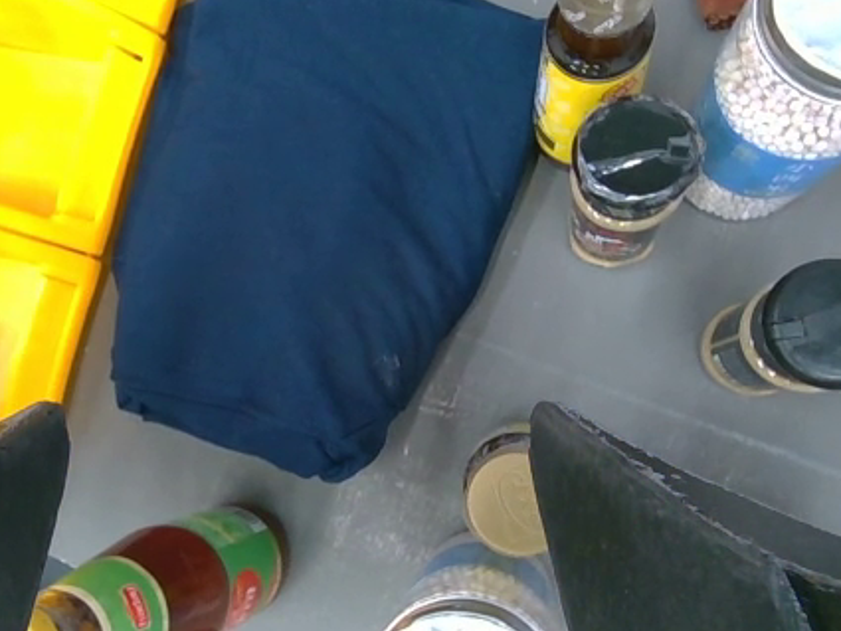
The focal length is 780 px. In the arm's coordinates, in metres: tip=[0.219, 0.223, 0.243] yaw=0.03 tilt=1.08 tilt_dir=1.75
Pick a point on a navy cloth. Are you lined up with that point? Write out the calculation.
Navy cloth: at (337, 153)
Going straight down, the gripper lands at: (432, 445)
Offset right in the picture: about -0.035 m
Offset up in the picture: about 0.133 m
Picture right, in the arm's axes = (cos(yaw), sin(yaw)) = (cos(0.03), sin(0.03)) = (1.000, 0.030)
Picture up, in the arm's axes = (-sin(yaw), cos(yaw)) = (-0.030, 1.000)
Move = offset right * picture right + offset up * picture up = -0.035 * (1.000, 0.030) + 0.133 * (-0.030, 1.000) = (-0.039, 0.132) m
New position = tip + move = (0.219, 0.223) + (-0.039, 0.132) = (0.180, 0.355) m
Length of the move = sqrt((-0.039)^2 + 0.132^2) = 0.138 m
Lined up (within 0.02 m)? 0.138 >= 0.02, so no
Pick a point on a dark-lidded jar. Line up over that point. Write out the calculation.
Dark-lidded jar: at (834, 327)
Going straight down, the gripper lands at: (432, 445)
Offset right in the picture: about 0.137 m
Offset up in the picture: about 0.033 m
Picture right, in the arm's axes = (cos(yaw), sin(yaw)) = (cos(0.03), sin(0.03)) = (1.000, 0.030)
Picture up, in the arm's axes = (-sin(yaw), cos(yaw)) = (-0.030, 1.000)
Move = offset right * picture right + offset up * picture up = 0.137 * (1.000, 0.030) + 0.033 * (-0.030, 1.000) = (0.136, 0.037) m
New position = tip + move = (0.219, 0.223) + (0.136, 0.037) = (0.355, 0.260) m
Length of the move = sqrt(0.136^2 + 0.037^2) = 0.141 m
Already lined up (within 0.02 m)? 0.141 >= 0.02, so no
